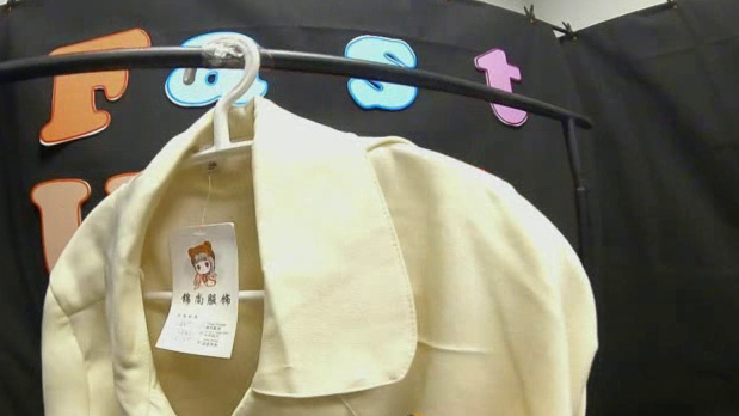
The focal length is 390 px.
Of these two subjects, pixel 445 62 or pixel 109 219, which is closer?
pixel 109 219

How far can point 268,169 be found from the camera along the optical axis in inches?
7.57

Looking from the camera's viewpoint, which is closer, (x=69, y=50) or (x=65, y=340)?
(x=65, y=340)

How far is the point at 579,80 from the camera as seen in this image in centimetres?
125.4

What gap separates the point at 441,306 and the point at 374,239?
0.050m

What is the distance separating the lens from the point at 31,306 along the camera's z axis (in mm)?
675

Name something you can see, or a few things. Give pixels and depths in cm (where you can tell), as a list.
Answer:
- white hanger (234, 93)
- cream button-up shirt (353, 320): 16.8 cm
- black rail (7, 75): 16.4 cm

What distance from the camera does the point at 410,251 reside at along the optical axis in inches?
7.54

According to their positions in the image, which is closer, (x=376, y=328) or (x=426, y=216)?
(x=376, y=328)

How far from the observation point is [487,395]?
156 millimetres

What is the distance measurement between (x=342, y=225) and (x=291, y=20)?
0.970m

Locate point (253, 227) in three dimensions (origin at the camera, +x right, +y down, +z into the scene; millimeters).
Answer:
(-73, 14, 234)

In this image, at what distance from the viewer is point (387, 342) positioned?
0.169 m

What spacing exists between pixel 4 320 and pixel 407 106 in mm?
1266

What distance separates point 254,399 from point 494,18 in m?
1.429

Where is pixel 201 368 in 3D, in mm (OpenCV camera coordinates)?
(-111, 124, 218)

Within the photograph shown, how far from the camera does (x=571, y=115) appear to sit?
447 millimetres

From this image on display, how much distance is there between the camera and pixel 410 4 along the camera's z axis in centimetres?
105.4
